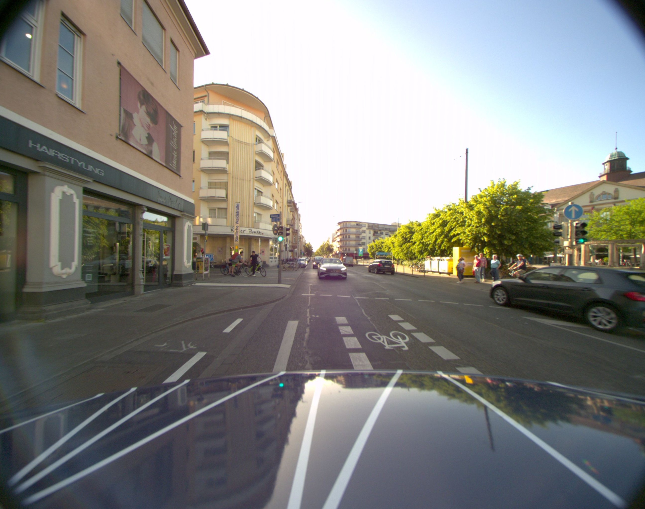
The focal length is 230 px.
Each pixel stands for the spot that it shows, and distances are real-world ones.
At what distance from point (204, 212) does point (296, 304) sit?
71.8 feet

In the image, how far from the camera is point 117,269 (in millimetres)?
10904

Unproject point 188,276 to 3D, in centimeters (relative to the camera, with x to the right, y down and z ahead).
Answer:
(-606, 87, 1018)

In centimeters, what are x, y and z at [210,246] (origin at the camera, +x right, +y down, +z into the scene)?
(-1284, -119, 2566)

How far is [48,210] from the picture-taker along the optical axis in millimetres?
4761

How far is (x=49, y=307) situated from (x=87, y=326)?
0.87m

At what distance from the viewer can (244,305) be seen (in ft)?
24.1

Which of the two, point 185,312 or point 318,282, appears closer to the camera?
point 185,312

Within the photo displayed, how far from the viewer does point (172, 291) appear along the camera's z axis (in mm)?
9356

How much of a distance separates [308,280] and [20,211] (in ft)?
38.4

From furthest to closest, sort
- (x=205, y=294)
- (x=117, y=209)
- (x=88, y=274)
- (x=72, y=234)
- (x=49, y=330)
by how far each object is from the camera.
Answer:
(x=205, y=294), (x=117, y=209), (x=88, y=274), (x=72, y=234), (x=49, y=330)

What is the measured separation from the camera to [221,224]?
2390 cm

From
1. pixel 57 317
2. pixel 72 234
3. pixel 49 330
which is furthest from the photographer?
pixel 72 234

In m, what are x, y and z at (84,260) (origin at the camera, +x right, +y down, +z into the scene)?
(-6.27, 0.09, 5.94)

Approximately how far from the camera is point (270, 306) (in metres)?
7.45

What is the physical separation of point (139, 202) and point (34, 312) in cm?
398

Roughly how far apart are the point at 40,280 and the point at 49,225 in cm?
116

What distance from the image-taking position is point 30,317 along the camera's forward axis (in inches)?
178

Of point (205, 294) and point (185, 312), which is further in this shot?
point (205, 294)

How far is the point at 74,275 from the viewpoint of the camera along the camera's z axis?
17.5 feet

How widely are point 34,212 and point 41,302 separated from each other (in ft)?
6.04

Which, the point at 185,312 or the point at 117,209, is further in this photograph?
the point at 117,209

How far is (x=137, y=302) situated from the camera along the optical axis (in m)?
7.21
